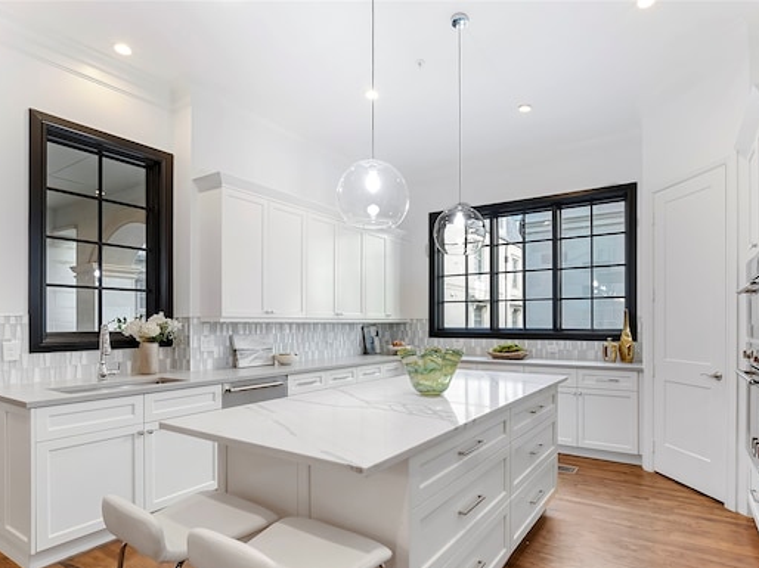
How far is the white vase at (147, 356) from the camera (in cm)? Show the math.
Endpoints: (147, 341), (147, 374)
Physical size ≈ 23.8 cm
Size in pixels = 374 − 341 = 33 px
Focal length ≈ 470 px
Distance = focal length × physical size ÷ size in pixels = 470 × 23.8 ÷ 33 = 339.0 cm
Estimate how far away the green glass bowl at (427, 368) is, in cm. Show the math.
Endpoints: (399, 356), (462, 356)
Physical size ≈ 32.8 cm
Size in pixels = 462 − 399 = 63 px
Distance = focal length × physical size ÷ size in pixels = 470 × 32.8 ÷ 63 = 244.7 cm
